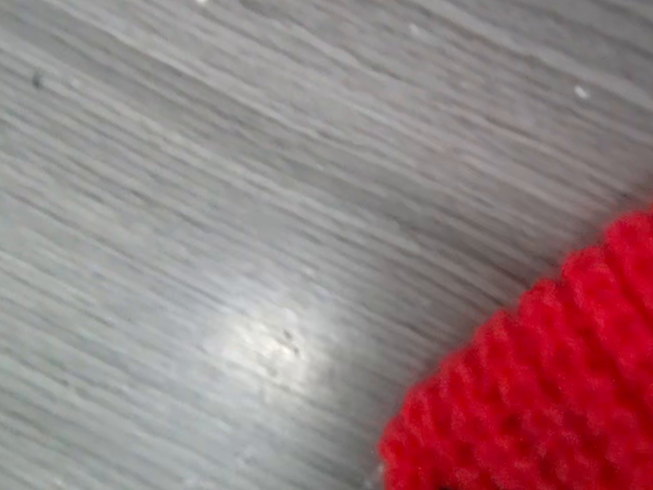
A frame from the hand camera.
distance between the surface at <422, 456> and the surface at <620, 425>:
32 mm
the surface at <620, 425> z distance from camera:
76 mm
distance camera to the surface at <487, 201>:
84 mm
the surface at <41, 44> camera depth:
100 mm
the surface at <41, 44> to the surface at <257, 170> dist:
41 mm
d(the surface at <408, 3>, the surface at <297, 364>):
61 mm
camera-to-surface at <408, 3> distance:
81 mm
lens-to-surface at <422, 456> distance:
87 mm
